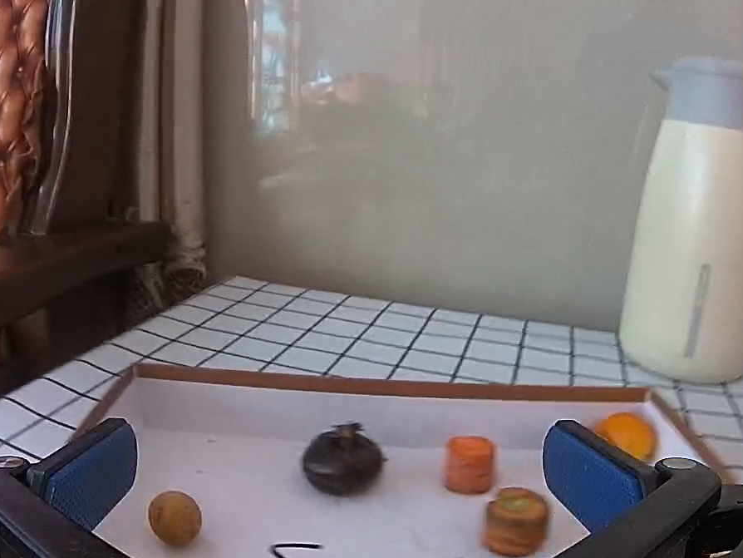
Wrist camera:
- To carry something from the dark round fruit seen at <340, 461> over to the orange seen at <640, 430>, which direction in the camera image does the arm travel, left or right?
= right
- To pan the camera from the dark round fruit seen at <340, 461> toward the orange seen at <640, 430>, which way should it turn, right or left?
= right
